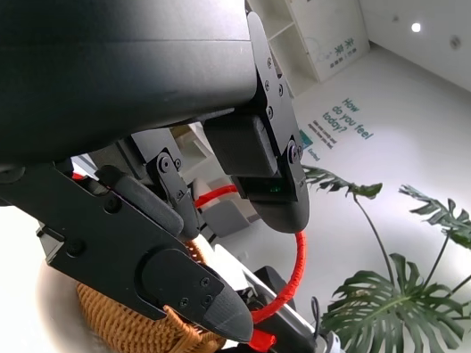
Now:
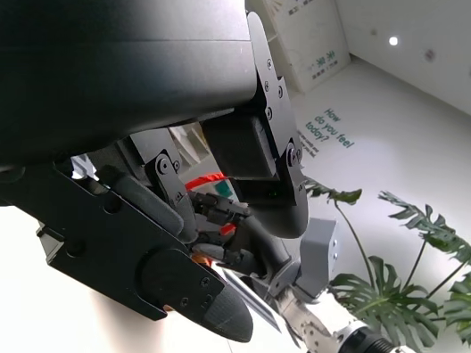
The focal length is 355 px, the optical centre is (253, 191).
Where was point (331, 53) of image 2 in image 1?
[350, 40]
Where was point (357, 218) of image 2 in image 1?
[377, 213]
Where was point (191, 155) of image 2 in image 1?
[207, 147]
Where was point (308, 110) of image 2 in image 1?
[325, 100]
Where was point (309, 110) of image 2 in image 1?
[326, 100]
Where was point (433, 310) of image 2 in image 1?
[456, 310]
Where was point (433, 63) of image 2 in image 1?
[459, 51]
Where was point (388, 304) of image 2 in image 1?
[410, 303]
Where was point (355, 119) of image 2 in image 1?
[374, 110]
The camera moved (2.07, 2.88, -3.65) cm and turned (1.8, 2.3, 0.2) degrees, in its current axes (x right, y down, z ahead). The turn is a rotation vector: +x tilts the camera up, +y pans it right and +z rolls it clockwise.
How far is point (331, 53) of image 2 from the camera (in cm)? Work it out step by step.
In image 1: (350, 40)
Lens distortion: small
With the camera's turn undone = (350, 40) rotated by (-1.8, -2.3, -0.2) degrees = (333, 54)
Disparity in x = 333 - 331 = 2 px, too small to triangulate
Estimated depth ≈ 406.7 cm
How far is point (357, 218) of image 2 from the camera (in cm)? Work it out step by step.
In image 1: (377, 213)
Lens distortion: small
With the camera's turn undone = (377, 213) rotated by (-1.8, -2.3, -0.2) degrees = (362, 223)
Disparity in x = 362 - 357 = 5 px, too small to triangulate
Estimated depth ≈ 294.9 cm
